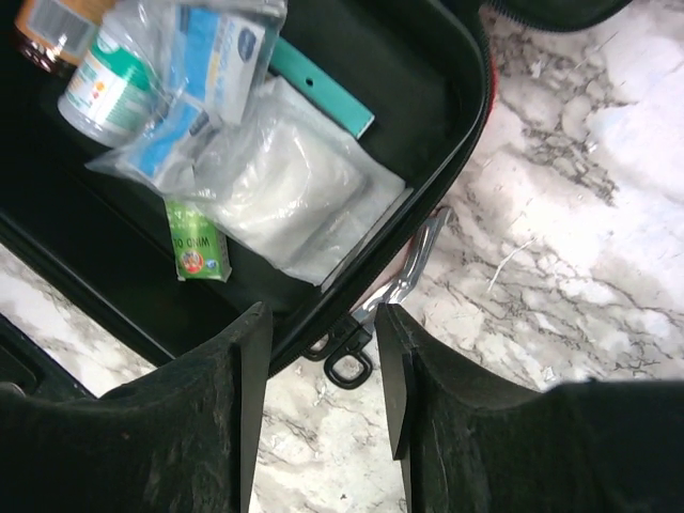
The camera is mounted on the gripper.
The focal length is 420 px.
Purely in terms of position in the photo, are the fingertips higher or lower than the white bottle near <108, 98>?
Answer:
Lower
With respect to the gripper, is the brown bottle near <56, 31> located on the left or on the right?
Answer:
Left
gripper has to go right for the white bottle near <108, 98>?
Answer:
No
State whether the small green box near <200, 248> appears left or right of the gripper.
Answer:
Left
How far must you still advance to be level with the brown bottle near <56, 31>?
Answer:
Around 16.3 cm
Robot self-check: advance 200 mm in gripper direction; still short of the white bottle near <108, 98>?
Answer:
No
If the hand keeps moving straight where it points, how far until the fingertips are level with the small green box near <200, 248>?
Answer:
Around 9.5 cm
